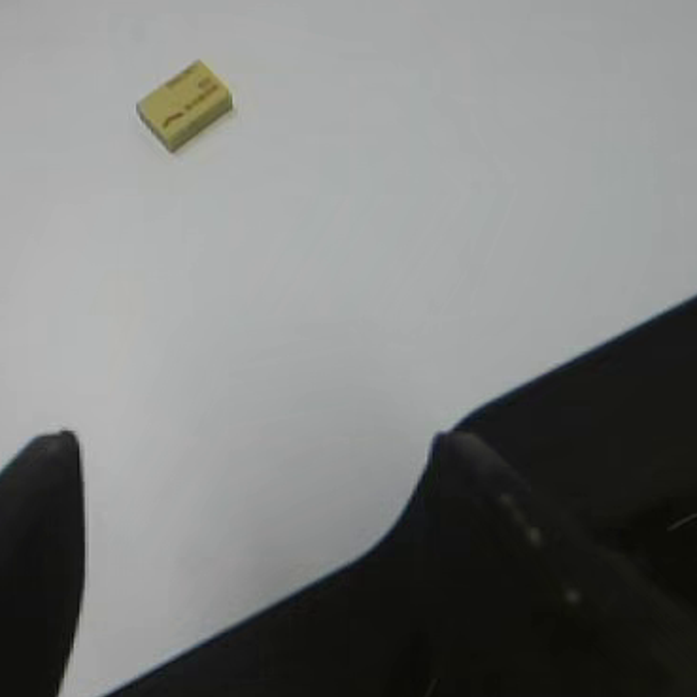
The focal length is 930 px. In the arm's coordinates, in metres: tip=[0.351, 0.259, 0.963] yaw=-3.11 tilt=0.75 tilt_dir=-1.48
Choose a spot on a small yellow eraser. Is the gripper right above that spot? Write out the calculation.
Small yellow eraser: pixel (193, 97)
Where the gripper would land: (270, 588)
Error right in the picture ≈ -0.028 m
Error up in the picture ≈ 0.177 m
Picture right, in the arm's axes = (cos(yaw), sin(yaw)) = (cos(-3.11), sin(-3.11)) = (-1.000, -0.032)
Picture up, in the arm's axes = (-sin(yaw), cos(yaw)) = (0.032, -1.000)
Move = error right * picture right + error up * picture up = -0.028 * (-1.000, -0.032) + 0.177 * (0.032, -1.000) = (0.034, -0.176) m
Goal = tip + move = (0.351, 0.259) + (0.034, -0.176) = (0.385, 0.083) m
Distance to move = sqrt(0.034^2 + (-0.176)^2) = 0.179 m
Lined up (within 0.02 m)? 0.179 >= 0.02, so no
